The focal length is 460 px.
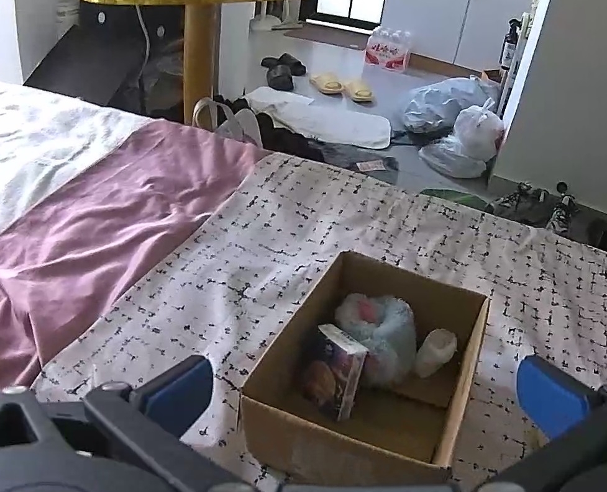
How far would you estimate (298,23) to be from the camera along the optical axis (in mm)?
3158

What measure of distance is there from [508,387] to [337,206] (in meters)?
0.359

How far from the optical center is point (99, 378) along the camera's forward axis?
0.418 meters

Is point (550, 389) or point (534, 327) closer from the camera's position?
point (550, 389)

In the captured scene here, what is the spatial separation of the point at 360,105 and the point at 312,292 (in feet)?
6.080

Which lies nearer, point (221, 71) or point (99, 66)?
point (99, 66)

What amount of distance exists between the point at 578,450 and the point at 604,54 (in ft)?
5.220

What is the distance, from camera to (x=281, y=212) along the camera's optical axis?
0.670 meters

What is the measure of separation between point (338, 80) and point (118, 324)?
6.597 feet

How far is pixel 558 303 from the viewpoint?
556mm

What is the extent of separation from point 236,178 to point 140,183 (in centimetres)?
15.5

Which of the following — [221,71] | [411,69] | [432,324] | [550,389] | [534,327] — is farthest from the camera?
[411,69]

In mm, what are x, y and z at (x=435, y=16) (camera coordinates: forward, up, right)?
(2429, 1376, 746)

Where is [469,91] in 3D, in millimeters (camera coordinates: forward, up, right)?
(1659, 613, 637)

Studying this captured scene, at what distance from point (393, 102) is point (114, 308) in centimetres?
194.2

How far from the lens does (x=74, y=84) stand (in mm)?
1215

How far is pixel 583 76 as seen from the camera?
1.258 meters

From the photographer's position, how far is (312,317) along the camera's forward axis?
43.2cm

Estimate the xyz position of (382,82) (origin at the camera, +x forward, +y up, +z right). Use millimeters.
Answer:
(2361, 884, 409)

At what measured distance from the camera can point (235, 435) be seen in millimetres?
387

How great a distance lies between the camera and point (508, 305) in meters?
0.549

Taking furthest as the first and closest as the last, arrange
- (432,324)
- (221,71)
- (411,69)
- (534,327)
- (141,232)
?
(411,69)
(221,71)
(141,232)
(534,327)
(432,324)

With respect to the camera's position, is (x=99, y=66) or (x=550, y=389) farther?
(x=99, y=66)
